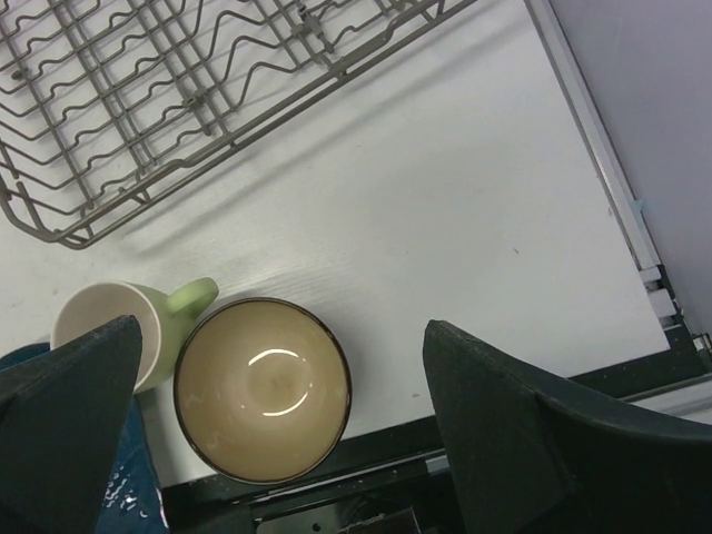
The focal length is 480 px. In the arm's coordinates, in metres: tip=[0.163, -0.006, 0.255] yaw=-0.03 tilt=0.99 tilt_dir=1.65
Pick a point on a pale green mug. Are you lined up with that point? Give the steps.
Pale green mug: pixel (166, 314)
Where the gripper would land, going straight down: (333, 320)
Error right in the image ≈ -0.108 m
Error up in the image ≈ 0.005 m
Image right, in the arm's axes = (cos(yaw), sin(yaw)) = (cos(-0.03), sin(-0.03)) = (1.000, -0.030)
Image up, in the arm's axes = (-sin(yaw), cos(yaw)) = (0.030, 1.000)
Move = error right * image right + error up * image up = -0.108 * (1.000, -0.030) + 0.005 * (0.030, 1.000) = (-0.108, 0.008) m
Target = tip + move = (0.163, -0.006) + (-0.108, 0.008) = (0.055, 0.002) m
Distance to move = sqrt((-0.108)^2 + 0.008^2) = 0.108 m
Lined up (within 0.02 m)? 0.108 >= 0.02, so no
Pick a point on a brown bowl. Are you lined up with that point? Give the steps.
Brown bowl: pixel (261, 372)
Where the gripper would land, going straight down: (333, 320)
Error right in the image ≈ -0.058 m
Error up in the image ≈ -0.042 m
Image right, in the arm's axes = (cos(yaw), sin(yaw)) = (cos(-0.03), sin(-0.03)) = (1.000, -0.030)
Image up, in the arm's axes = (-sin(yaw), cos(yaw)) = (0.030, 1.000)
Move = error right * image right + error up * image up = -0.058 * (1.000, -0.030) + (-0.042) * (0.030, 1.000) = (-0.059, -0.040) m
Target = tip + move = (0.163, -0.006) + (-0.059, -0.040) = (0.104, -0.046) m
Distance to move = sqrt((-0.059)^2 + (-0.040)^2) = 0.071 m
Lined up (within 0.02 m)? 0.071 >= 0.02, so no
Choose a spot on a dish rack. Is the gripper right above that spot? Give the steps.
Dish rack: pixel (114, 94)
Where the gripper would land, going straight down: (333, 320)
Error right in the image ≈ -0.202 m
Error up in the image ≈ 0.210 m
Image right, in the arm's axes = (cos(yaw), sin(yaw)) = (cos(-0.03), sin(-0.03)) = (1.000, -0.030)
Image up, in the arm's axes = (-sin(yaw), cos(yaw)) = (0.030, 1.000)
Move = error right * image right + error up * image up = -0.202 * (1.000, -0.030) + 0.210 * (0.030, 1.000) = (-0.196, 0.216) m
Target = tip + move = (0.163, -0.006) + (-0.196, 0.216) = (-0.033, 0.210) m
Distance to move = sqrt((-0.196)^2 + 0.216^2) = 0.292 m
Lined up (within 0.02 m)? 0.292 >= 0.02, so no
